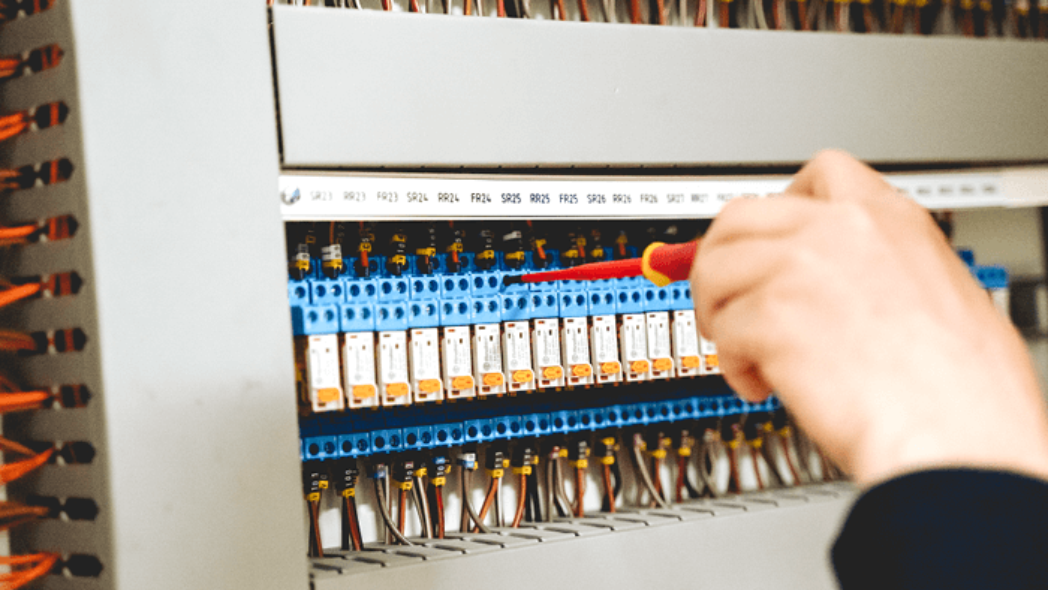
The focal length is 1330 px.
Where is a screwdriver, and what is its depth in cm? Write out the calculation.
Pixel: (644, 265)
Edge pixels: (502, 282), (693, 259)
Span in pixels = sqrt((693 - 502)^2 + (282 - 259)^2) = 192 px
Physical span ≈ 11.5 cm
Depth = focal length * physical span / span in pixels = 1330 * 11.5 / 192 = 79.7 cm
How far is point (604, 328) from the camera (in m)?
1.078
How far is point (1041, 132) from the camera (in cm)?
118.8
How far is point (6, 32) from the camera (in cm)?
94.2
